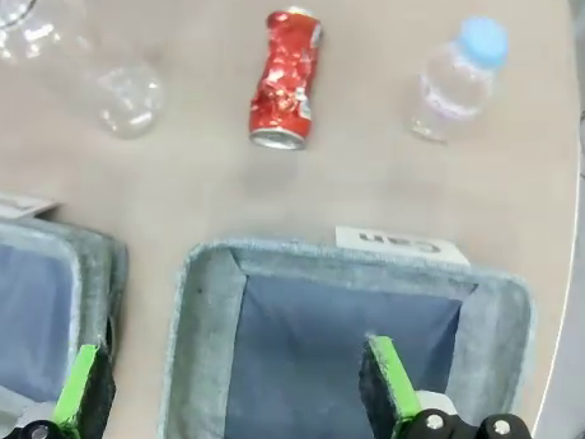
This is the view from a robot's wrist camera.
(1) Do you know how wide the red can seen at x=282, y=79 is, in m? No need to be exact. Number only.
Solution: 0.05
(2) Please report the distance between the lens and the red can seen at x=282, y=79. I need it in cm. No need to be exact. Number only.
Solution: 39
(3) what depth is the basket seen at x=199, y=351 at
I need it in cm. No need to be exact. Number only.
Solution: 41
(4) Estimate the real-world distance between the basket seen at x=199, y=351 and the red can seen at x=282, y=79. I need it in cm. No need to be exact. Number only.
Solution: 25
